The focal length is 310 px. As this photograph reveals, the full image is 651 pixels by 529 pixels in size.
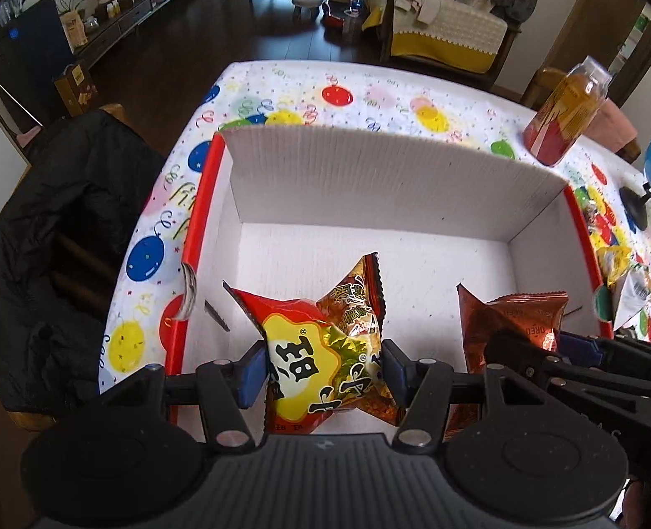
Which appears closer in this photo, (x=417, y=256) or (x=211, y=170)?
(x=211, y=170)

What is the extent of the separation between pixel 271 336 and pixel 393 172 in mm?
145

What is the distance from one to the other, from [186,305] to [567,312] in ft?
0.882

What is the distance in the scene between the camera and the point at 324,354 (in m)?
0.133

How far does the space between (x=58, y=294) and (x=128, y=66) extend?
2.207 metres

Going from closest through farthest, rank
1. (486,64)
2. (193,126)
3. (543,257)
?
(543,257) < (193,126) < (486,64)

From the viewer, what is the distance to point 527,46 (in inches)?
51.91

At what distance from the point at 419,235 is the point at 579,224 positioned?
14.9cm

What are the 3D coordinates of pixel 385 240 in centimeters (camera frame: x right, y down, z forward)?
(5.3, -2.2, 27.4)

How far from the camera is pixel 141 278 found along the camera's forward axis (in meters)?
0.238

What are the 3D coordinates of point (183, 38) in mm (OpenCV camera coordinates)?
(-1078, -1735, 1734)

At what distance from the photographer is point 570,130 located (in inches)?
11.59

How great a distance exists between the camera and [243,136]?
18.3 cm

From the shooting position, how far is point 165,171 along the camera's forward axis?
0.287m

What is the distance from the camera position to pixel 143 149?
0.396 m

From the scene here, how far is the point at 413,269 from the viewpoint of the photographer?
265 mm

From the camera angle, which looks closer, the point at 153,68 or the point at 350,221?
the point at 350,221

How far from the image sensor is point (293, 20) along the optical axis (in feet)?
6.371

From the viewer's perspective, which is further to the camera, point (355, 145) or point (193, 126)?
point (193, 126)

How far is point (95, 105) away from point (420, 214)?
6.883ft

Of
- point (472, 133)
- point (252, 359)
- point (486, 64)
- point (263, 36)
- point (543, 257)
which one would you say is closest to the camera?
point (252, 359)

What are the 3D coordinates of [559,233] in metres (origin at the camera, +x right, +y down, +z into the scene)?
(0.198, -0.028, 0.208)

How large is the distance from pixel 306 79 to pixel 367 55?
1799 mm
